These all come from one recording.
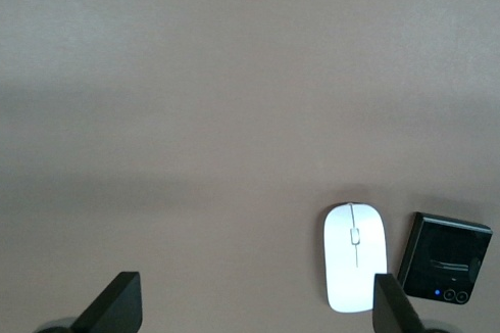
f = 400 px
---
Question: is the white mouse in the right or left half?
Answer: right

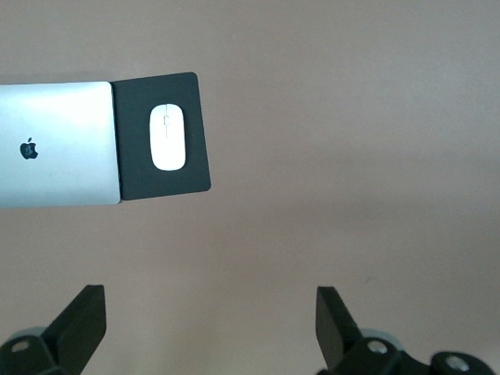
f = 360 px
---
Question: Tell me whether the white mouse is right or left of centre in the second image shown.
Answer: left

